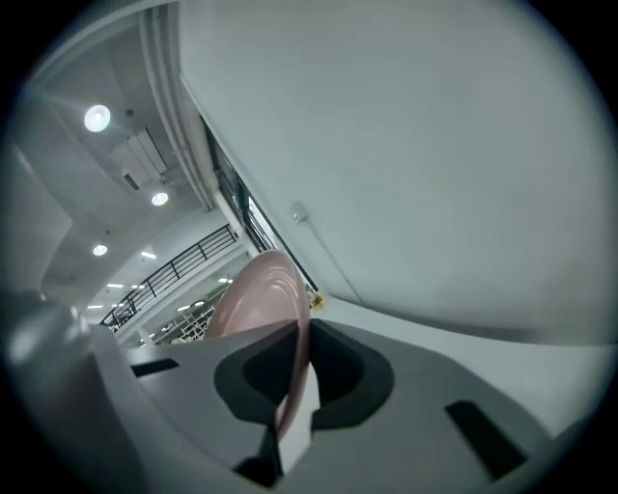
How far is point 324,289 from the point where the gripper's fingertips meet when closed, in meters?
0.90

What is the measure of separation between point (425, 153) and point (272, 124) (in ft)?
1.78

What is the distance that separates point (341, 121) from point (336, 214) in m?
0.29

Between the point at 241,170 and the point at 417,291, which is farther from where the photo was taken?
the point at 241,170

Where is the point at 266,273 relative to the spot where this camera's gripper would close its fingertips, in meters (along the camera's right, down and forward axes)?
(-0.052, -0.020, 0.075)

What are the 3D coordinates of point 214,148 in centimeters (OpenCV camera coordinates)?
(-242.3, -249.4, 280.4)

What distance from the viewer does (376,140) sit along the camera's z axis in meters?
0.26

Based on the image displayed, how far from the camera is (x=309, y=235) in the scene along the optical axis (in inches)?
28.78

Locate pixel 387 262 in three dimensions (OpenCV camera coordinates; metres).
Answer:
(0.240, 0.048, 0.428)

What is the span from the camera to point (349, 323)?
53.8 centimetres

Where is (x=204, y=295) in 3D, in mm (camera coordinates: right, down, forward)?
(-3843, 1719, 4354)

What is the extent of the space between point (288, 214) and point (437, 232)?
2.253ft

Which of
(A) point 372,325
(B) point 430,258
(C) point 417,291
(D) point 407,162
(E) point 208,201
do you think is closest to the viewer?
(D) point 407,162

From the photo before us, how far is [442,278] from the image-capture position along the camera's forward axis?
292mm

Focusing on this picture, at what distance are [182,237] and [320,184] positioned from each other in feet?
20.16

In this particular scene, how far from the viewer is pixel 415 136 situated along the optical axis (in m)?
0.19

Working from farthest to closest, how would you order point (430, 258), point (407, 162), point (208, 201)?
point (208, 201) > point (430, 258) > point (407, 162)

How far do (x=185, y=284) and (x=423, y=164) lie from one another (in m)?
6.33

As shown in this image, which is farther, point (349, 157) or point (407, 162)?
point (349, 157)

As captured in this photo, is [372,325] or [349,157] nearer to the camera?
[349,157]

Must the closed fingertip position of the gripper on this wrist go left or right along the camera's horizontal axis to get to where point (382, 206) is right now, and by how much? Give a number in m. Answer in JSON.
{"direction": "right", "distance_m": 0.189}

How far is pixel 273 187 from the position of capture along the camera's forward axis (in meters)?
0.74

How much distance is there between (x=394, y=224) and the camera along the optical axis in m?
0.34

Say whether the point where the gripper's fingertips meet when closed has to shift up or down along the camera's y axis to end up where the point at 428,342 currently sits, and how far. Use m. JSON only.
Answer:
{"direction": "down", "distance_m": 0.170}

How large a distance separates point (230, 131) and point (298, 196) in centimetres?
77.9

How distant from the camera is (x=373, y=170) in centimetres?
30.6

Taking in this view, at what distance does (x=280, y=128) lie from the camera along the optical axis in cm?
44.6
